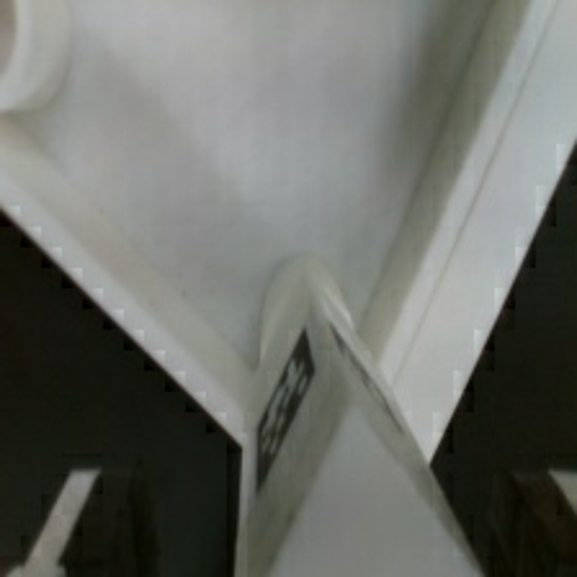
**What's the camera's distance to the spot at (6, 101)?
A) 0.129 m B) 0.065 m**
A

**Check the photo: how much farther is the spot at (323, 297) than the leg located at (323, 426)?
A) 0.046 m B) 0.026 m C) 0.079 m D) 0.136 m**
A

**Is the spot at (289, 351) located more distant from the camera compared to the spot at (464, 37)?
A) Yes B) No**
B

**Measure the straight-line distance from the spot at (302, 356) to the leg located at (323, 426).
A) 0.101 m B) 0.042 m C) 0.027 m D) 0.065 m**
C

**Estimate how far from the lens the spot at (302, 356) is.
A) 0.046 m B) 0.067 m C) 0.099 m D) 0.031 m**
C

**What's the distance from my viewpoint to the spot at (140, 50)?
A) 0.142 m B) 0.299 m C) 0.068 m**
A

